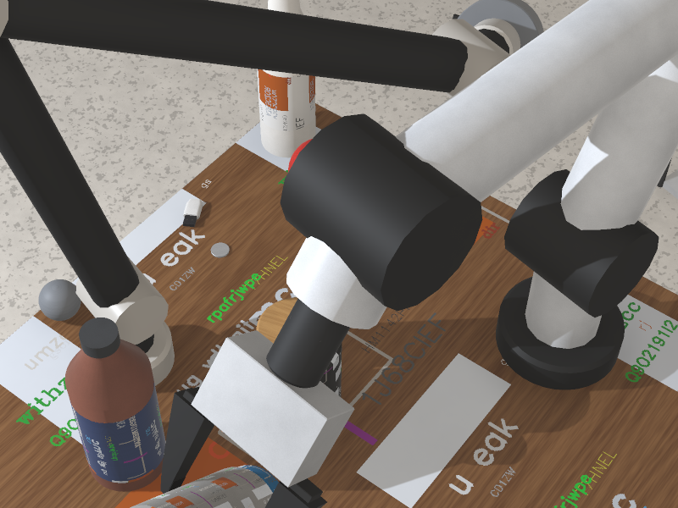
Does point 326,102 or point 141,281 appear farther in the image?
point 326,102

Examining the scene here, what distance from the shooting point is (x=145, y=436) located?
3.307 ft

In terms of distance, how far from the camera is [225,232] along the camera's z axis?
1.250 metres

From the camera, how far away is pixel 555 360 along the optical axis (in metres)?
1.106

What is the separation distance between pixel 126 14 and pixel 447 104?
0.221 m

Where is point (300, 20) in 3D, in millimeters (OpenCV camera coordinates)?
(-28, -170, 887)

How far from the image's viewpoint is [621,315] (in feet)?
3.754

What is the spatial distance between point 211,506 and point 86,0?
1.162 ft

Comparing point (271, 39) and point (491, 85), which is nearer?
point (491, 85)

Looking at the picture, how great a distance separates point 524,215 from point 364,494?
277 millimetres

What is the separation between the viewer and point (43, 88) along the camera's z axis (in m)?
2.393

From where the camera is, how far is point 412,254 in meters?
0.748

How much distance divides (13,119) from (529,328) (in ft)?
1.707

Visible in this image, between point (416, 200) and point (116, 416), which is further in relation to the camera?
point (116, 416)

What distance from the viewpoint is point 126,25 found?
0.808 meters

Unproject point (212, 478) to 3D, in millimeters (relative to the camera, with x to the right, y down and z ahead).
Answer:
(-92, 164, 890)

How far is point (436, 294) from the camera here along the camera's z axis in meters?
1.199
